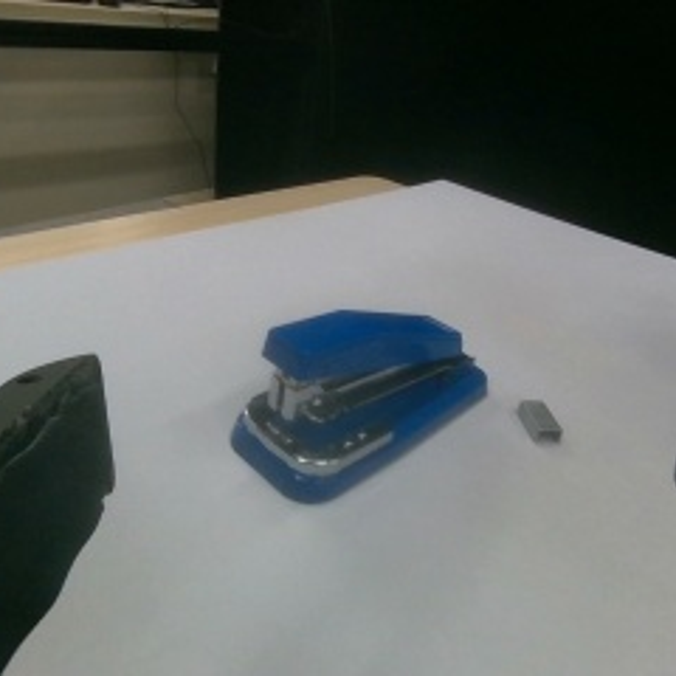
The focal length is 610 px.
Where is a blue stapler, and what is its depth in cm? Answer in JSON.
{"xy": [376, 378], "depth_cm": 27.2}
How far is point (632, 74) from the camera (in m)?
0.783
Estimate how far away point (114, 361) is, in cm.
30.9
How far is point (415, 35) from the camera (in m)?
1.007
